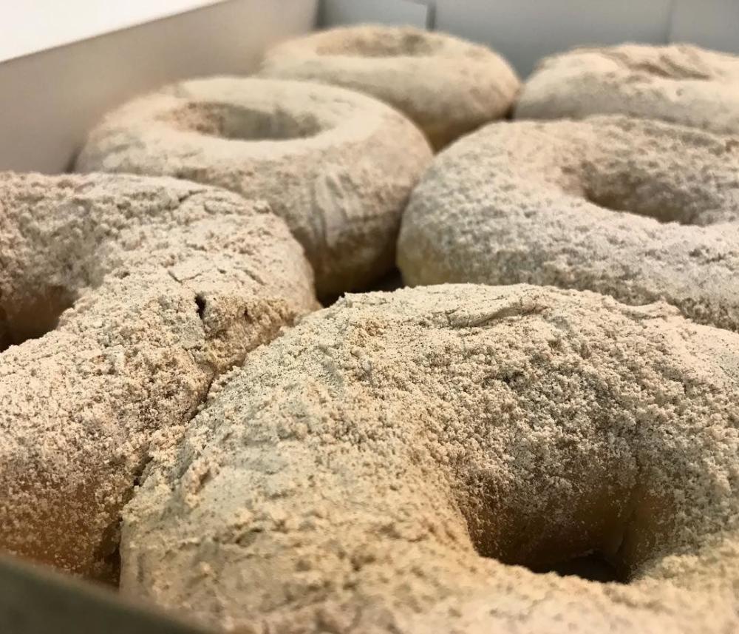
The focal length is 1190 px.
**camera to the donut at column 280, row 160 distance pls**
approximately 29.6 cm

